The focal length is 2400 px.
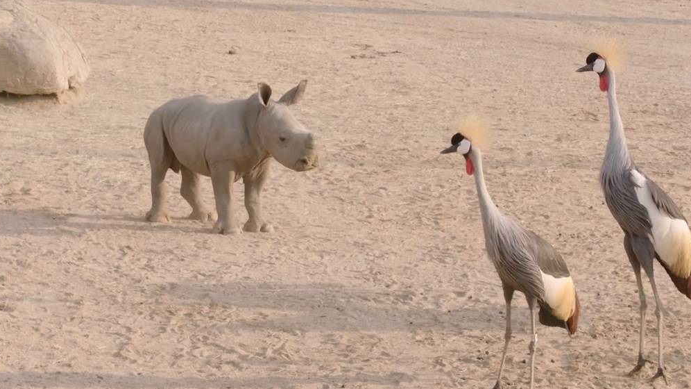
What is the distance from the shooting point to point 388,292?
15.2 m

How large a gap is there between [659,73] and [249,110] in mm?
12031

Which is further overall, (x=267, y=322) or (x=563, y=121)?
(x=563, y=121)

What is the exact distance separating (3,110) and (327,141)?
3.16 m

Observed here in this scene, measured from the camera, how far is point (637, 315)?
14.8m

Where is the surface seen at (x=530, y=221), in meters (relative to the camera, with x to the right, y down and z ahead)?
(1.38, 0.20, 17.95)

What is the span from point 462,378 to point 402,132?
32.6ft

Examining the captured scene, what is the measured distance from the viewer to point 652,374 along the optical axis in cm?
1301

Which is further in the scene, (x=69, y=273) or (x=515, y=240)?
(x=69, y=273)

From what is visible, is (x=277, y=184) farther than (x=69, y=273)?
Yes

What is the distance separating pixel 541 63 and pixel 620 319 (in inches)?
570

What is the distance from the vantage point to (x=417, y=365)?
43.1ft

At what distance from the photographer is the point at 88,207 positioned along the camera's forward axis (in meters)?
17.8

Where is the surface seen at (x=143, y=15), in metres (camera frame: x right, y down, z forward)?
(-2.67, -2.37, 31.83)

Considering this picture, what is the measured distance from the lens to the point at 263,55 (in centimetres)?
2837

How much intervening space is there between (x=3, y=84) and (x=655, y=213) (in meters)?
11.0

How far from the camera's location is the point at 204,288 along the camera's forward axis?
1505 cm

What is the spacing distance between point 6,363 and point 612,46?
401 centimetres

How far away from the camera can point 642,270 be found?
16.4m

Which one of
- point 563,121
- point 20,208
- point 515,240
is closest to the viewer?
point 515,240

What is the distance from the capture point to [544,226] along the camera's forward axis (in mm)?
17766

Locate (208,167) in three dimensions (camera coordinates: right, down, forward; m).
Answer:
(-0.97, -0.19, 17.03)

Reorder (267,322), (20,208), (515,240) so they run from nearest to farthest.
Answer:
(515,240)
(267,322)
(20,208)
